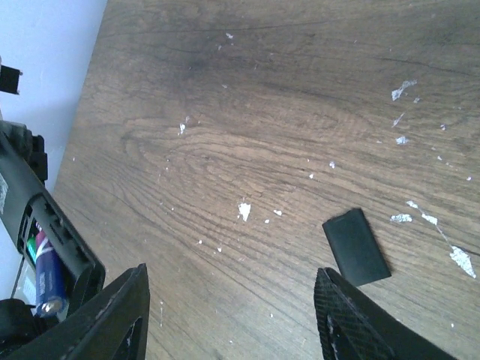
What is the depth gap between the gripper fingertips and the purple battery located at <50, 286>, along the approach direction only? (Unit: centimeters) 1.3 centimeters ahead.
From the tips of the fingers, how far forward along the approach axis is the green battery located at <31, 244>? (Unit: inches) About 1.8 inches along the axis.
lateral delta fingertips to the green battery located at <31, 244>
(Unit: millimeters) Estimate: 106 millimeters left.
